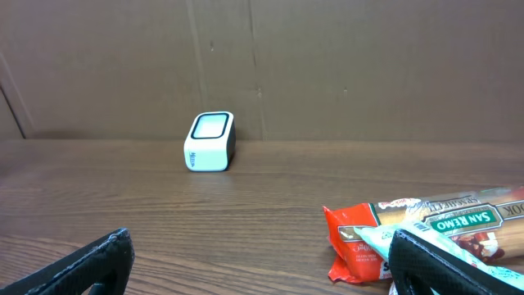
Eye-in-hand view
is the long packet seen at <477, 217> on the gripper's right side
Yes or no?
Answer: yes
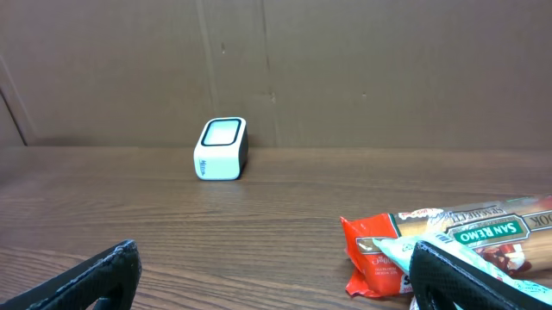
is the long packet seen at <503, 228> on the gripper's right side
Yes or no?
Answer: yes
